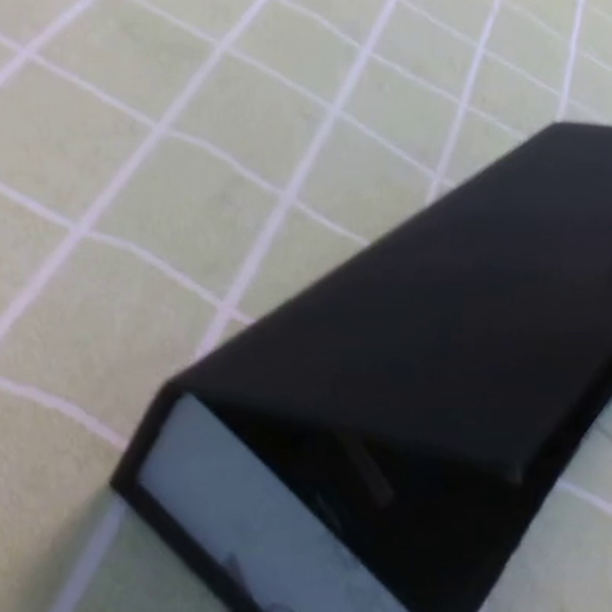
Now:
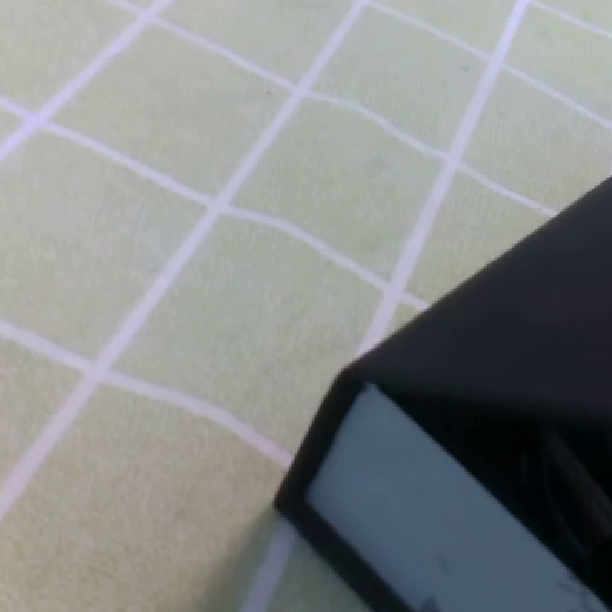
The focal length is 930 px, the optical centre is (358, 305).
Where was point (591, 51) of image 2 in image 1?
[418, 103]
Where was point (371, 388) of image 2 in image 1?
[189, 396]
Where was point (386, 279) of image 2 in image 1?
[221, 298]
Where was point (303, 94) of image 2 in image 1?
[162, 132]
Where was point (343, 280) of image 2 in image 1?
[184, 298]
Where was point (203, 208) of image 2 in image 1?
[66, 231]
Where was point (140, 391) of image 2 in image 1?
[4, 387]
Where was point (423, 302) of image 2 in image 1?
[249, 318]
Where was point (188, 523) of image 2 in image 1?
[38, 495]
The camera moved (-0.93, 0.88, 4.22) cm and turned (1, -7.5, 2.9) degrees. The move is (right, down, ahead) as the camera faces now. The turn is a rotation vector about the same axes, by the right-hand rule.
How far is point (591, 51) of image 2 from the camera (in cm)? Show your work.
Same point in image 1: (418, 103)
Lens distortion: small
Without the rotation = (418, 103) rotated by (-1, 7.5, -2.9) degrees = (531, 111)
Disparity in x = 531 - 591 = -60 px
Pixels from centre = 531 - 358 = 173 px
Depth = (focal length * move right - pixels from centre * move ahead) / disparity = (930 * (-0.93) - 173 * 4.22) / (-60) = (-864.9 - 730.06) / (-60) = -1594.96 / (-60) = 26.6 cm
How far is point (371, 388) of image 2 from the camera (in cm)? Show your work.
Same point in image 1: (189, 396)
Lens distortion: small
Without the rotation = (189, 396) rotated by (-1, 7.5, -2.9) degrees = (317, 416)
Disparity in x = 317 - 371 = -54 px
Pixels from centre = 317 - 358 = -41 px
Depth = (focal length * move right - pixels from centre * move ahead) / disparity = (930 * (-0.93) - (-41) * 4.22) / (-54) = (-864.9 - (-173.02)) / (-54) = -691.88 / (-54) = 12.8 cm
